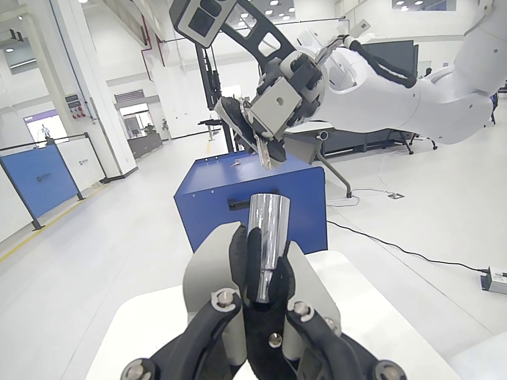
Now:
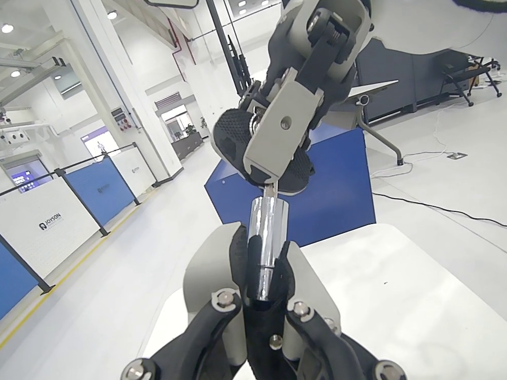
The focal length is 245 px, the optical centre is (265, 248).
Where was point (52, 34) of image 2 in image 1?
[14, 6]
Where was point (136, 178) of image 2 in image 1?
[83, 170]
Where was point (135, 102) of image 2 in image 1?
[94, 91]
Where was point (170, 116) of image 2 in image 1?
[129, 112]
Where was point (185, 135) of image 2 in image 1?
[143, 134]
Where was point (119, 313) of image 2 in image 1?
[48, 318]
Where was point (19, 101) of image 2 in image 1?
out of view
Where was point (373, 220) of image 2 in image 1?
[325, 246]
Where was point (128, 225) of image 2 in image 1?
[67, 221]
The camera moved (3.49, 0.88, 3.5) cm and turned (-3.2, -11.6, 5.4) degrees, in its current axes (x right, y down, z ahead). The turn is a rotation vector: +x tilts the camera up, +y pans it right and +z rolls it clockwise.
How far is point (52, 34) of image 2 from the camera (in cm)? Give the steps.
Match in image 1: (14, 6)
Lens distortion: too large to triangulate
Estimated depth ≈ 400.4 cm
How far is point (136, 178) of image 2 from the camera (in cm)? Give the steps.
Match in image 1: (83, 170)
Lens distortion: too large to triangulate
Estimated depth ≈ 530.4 cm
